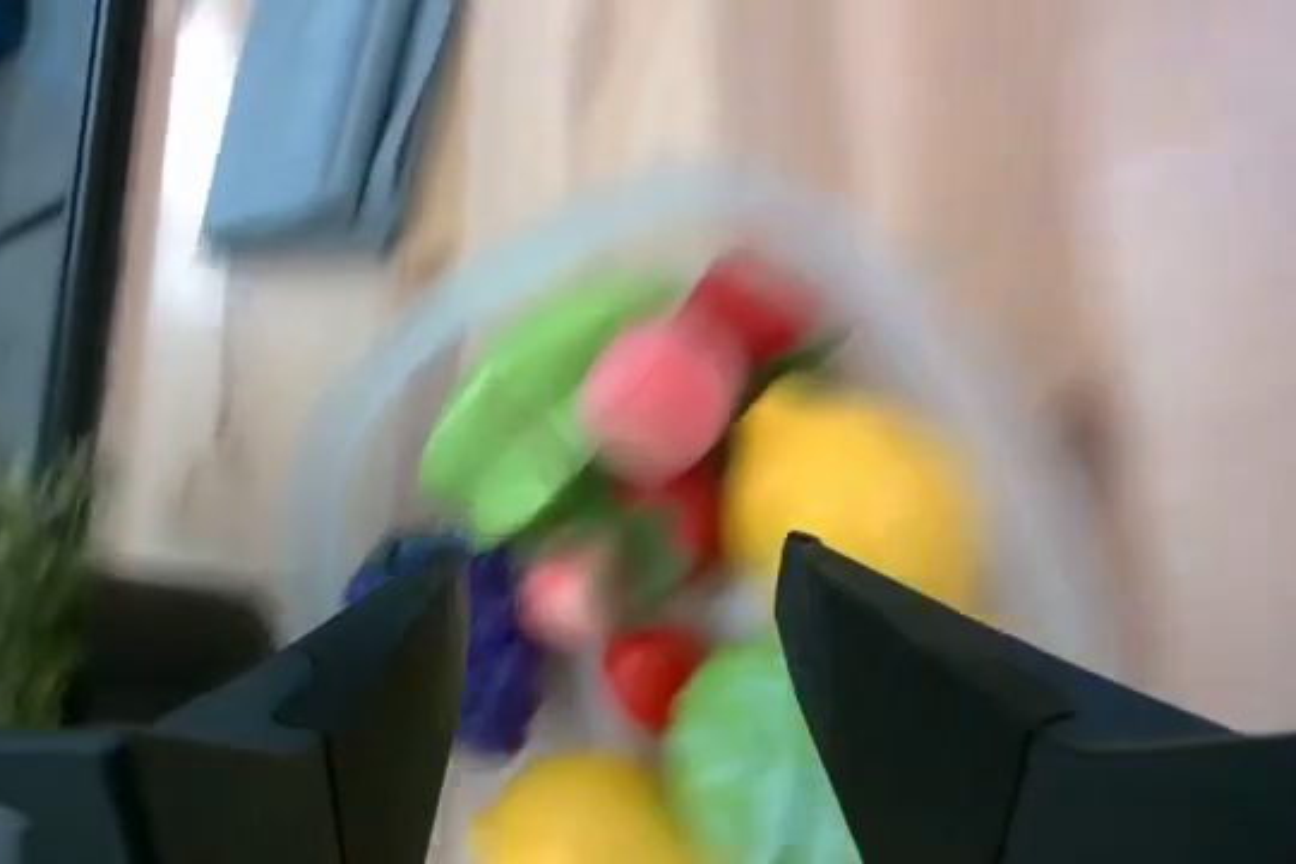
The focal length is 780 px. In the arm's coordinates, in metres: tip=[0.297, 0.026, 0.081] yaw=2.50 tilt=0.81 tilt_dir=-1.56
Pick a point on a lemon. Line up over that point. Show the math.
Lemon: at (843, 476)
Spot straight below the gripper: (802, 605)
Offset right in the image: about 0.021 m
Offset up in the image: about 0.021 m
Image right, in the arm's axes = (cos(yaw), sin(yaw)) = (cos(2.50), sin(2.50)) = (-0.801, 0.598)
Image up, in the arm's axes = (-sin(yaw), cos(yaw)) = (-0.598, -0.801)
Move = offset right * image right + offset up * image up = 0.021 * (-0.801, 0.598) + 0.021 * (-0.598, -0.801) = (-0.029, -0.004) m
New position = tip + move = (0.297, 0.026) + (-0.029, -0.004) = (0.268, 0.022) m
Length of the move = sqrt((-0.029)^2 + (-0.004)^2) = 0.029 m
Already lined up (within 0.02 m)? 0.029 >= 0.02, so no
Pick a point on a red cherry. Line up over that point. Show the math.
Red cherry: at (651, 658)
Spot straight below the gripper: (802, 605)
Offset right in the image: about -0.027 m
Offset up in the image: about -0.013 m
Image right, in the arm's axes = (cos(yaw), sin(yaw)) = (cos(2.50), sin(2.50)) = (-0.801, 0.598)
Image up, in the arm's axes = (-sin(yaw), cos(yaw)) = (-0.598, -0.801)
Move = offset right * image right + offset up * image up = -0.027 * (-0.801, 0.598) + (-0.013) * (-0.598, -0.801) = (0.029, -0.006) m
New position = tip + move = (0.297, 0.026) + (0.029, -0.006) = (0.326, 0.020) m
Length of the move = sqrt(0.029^2 + (-0.006)^2) = 0.030 m
Already lined up (within 0.02 m)? 0.030 >= 0.02, so no
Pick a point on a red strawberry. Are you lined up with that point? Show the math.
Red strawberry: at (754, 298)
Spot straight below the gripper: (802, 605)
Offset right in the image: about 0.006 m, after correcting for the viewing angle (in raw pixels, the point is left of the landing spot)
Offset up in the image: about 0.063 m
Image right, in the arm's axes = (cos(yaw), sin(yaw)) = (cos(2.50), sin(2.50)) = (-0.801, 0.598)
Image up, in the arm's axes = (-sin(yaw), cos(yaw)) = (-0.598, -0.801)
Move = offset right * image right + offset up * image up = 0.006 * (-0.801, 0.598) + 0.063 * (-0.598, -0.801) = (-0.042, -0.047) m
New position = tip + move = (0.297, 0.026) + (-0.042, -0.047) = (0.255, -0.021) m
Length of the move = sqrt((-0.042)^2 + (-0.047)^2) = 0.063 m
Lined up (within 0.02 m)? 0.063 >= 0.02, so no
